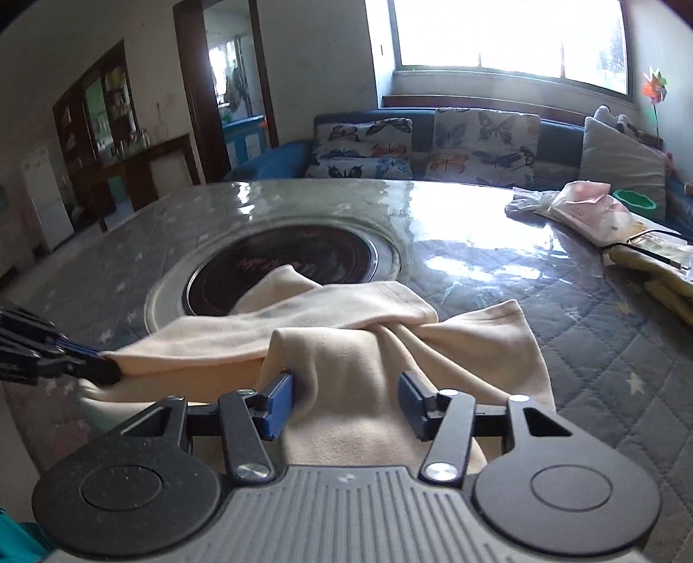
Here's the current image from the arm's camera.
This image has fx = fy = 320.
Input: what is distance of the spot at pixel 232,75 to the camera
Give it in feet.
Output: about 10.7 ft
Input: Quick one: depth of the spot at pixel 429,203 in feet?
Output: about 1.6 ft
Input: what is distance of the spot at pixel 374,39 to the camera
Give it in feet.
Output: about 5.2 ft
Input: Is the spot at pixel 503,67 located more distant from the camera compared to the spot at pixel 581,486?
Output: yes
Input: checking depth order, the spot at pixel 443,106 or the spot at pixel 371,296 nearer the camera?
Output: the spot at pixel 371,296
Input: Compute the norm of the vector from the spot at pixel 503,67 to the spot at pixel 371,296. Give it in feet.
Output: about 8.9 ft
Input: How far is the spot at pixel 443,106 to the spot at pixel 374,39 in feet?
Output: about 2.2 ft
